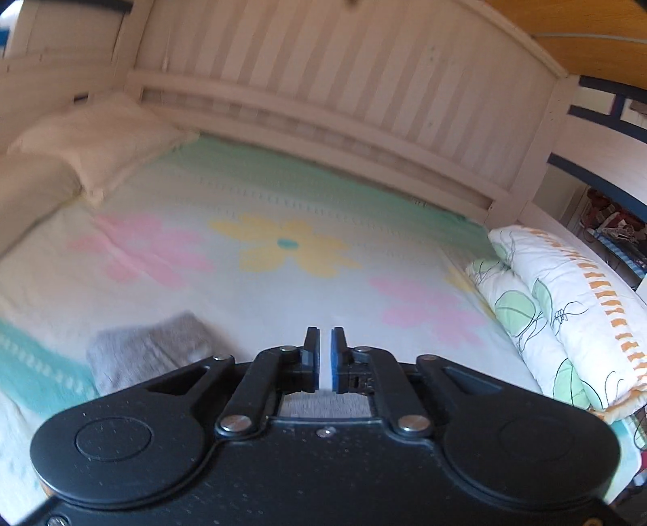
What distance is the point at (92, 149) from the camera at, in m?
0.562 m
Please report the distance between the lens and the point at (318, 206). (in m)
0.923 m
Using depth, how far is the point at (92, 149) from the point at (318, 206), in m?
0.695 m
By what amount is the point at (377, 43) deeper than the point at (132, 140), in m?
0.187 m
